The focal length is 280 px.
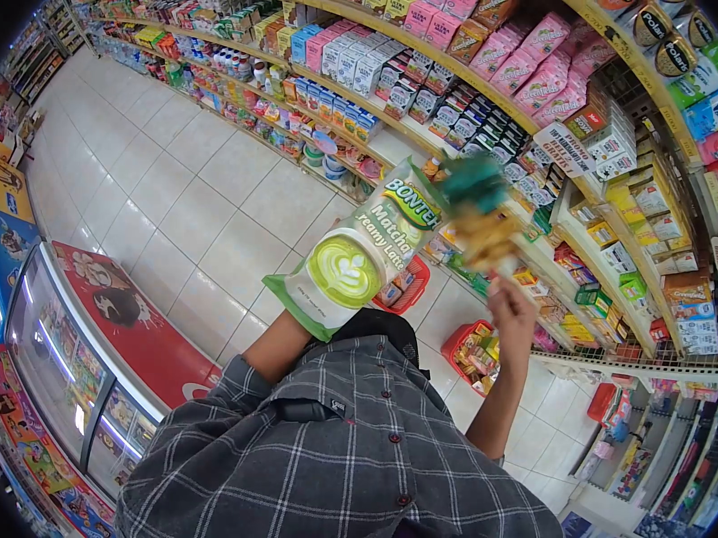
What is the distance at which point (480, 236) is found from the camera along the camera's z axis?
31.6 cm

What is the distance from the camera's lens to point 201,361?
95.4 cm

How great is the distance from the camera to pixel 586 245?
56.1 centimetres

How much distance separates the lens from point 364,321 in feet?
1.626

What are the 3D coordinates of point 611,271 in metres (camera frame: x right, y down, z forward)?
(0.754, 0.003, 0.568)

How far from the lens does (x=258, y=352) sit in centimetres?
35.8

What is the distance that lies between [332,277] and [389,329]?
173 mm

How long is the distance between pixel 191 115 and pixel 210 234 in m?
0.815

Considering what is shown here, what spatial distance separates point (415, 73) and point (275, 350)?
26.00 inches

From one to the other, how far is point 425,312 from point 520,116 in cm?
107.9

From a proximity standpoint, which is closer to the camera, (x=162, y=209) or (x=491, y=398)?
(x=491, y=398)

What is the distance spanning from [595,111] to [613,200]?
201mm

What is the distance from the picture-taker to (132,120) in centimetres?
117.4

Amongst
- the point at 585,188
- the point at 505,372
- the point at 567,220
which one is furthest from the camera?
the point at 567,220

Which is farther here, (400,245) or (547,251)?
(547,251)

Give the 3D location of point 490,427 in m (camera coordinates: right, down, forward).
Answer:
(0.200, 0.244, 0.338)

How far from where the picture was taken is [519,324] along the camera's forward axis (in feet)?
1.066

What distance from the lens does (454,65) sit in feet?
1.325

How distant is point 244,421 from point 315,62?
2.675ft

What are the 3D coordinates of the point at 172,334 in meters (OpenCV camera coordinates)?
(-0.833, 0.287, 1.000)

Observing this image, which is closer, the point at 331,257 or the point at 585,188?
the point at 331,257

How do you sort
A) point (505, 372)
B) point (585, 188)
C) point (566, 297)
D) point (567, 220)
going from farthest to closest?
point (566, 297), point (567, 220), point (585, 188), point (505, 372)

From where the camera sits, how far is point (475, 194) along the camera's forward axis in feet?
0.965
